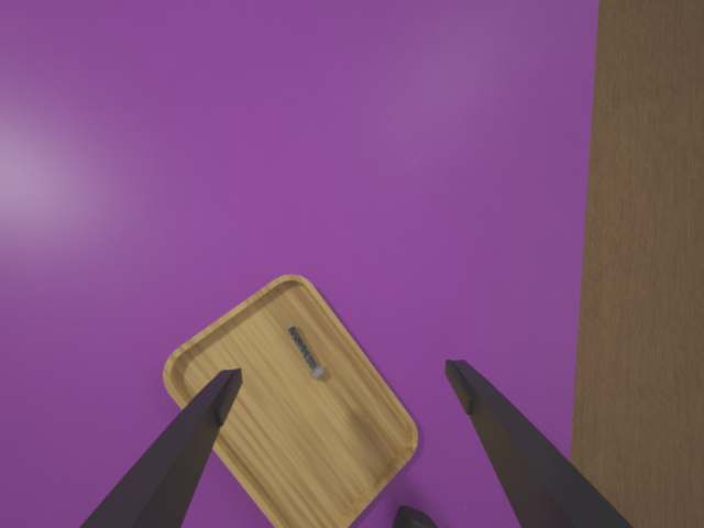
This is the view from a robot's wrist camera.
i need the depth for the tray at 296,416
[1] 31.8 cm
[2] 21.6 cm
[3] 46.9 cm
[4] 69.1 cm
[2] 21.6 cm
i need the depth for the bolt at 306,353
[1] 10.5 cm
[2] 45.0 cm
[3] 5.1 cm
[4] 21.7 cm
[4] 21.7 cm
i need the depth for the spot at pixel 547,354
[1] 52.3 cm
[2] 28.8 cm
[2] 28.8 cm
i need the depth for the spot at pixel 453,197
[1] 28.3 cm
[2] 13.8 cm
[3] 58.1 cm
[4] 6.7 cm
[1] 28.3 cm
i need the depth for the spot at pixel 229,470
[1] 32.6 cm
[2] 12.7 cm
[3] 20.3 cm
[3] 20.3 cm
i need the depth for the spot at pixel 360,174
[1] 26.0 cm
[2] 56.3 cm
[1] 26.0 cm
